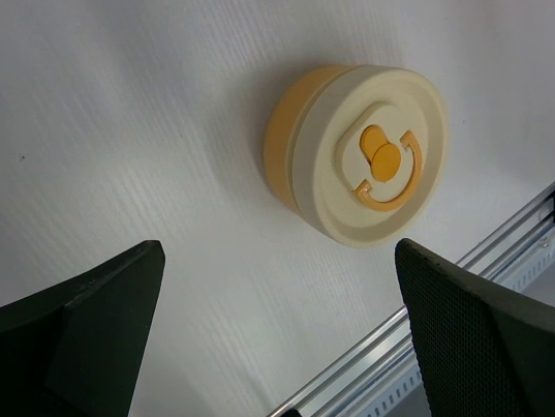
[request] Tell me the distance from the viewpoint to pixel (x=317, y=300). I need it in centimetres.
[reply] 35.9
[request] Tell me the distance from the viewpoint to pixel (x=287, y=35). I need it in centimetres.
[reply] 26.1
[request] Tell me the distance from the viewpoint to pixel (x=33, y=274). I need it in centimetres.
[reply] 23.2
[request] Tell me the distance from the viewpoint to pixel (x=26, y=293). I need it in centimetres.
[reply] 23.4
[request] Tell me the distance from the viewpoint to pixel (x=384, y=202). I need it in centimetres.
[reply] 26.5
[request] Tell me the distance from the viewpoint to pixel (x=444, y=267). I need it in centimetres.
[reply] 11.2
